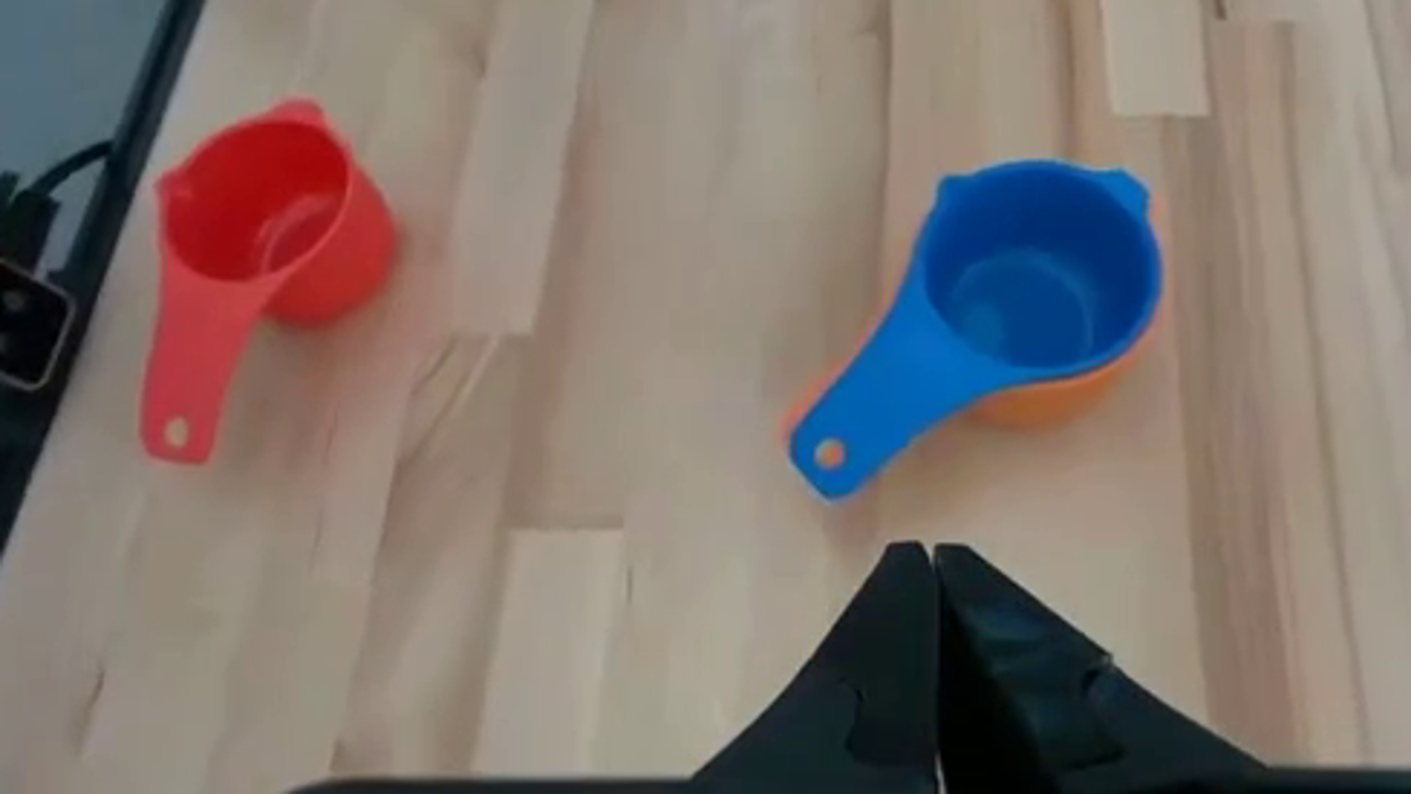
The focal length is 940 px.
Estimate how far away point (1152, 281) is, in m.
0.300
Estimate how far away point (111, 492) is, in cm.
36.3
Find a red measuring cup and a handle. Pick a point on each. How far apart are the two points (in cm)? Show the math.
Red measuring cup: pixel (281, 235), depth: about 39.2 cm
Handle: pixel (209, 310), depth: about 33.7 cm
Offset in the image plane: about 3.8 cm
Depth offset = 39.2 - 33.7 = 5.5 cm
Distance = sqrt(offset in the image plane^2 + depth offset^2) = sqrt(3.8^2 + 5.5^2) = 6.7 cm
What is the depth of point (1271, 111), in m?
0.390
